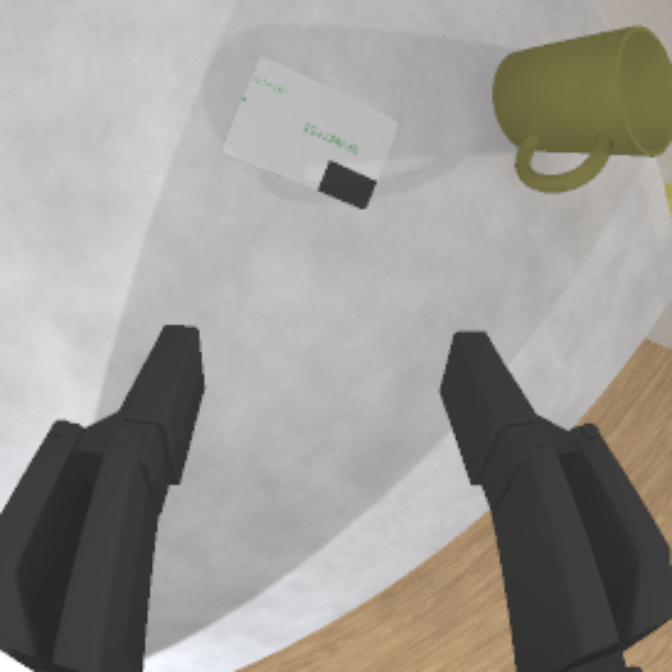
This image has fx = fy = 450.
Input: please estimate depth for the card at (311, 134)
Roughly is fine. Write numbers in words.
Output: two hundred sixteen millimetres
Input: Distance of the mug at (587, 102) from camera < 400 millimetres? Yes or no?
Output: yes
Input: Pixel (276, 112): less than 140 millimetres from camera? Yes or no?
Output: no
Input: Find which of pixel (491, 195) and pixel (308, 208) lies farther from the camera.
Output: pixel (491, 195)
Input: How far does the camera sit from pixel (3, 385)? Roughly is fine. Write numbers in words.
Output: two hundred eight millimetres
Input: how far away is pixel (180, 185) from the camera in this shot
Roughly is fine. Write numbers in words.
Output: two hundred four millimetres
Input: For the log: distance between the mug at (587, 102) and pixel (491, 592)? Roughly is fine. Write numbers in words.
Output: five hundred nine millimetres
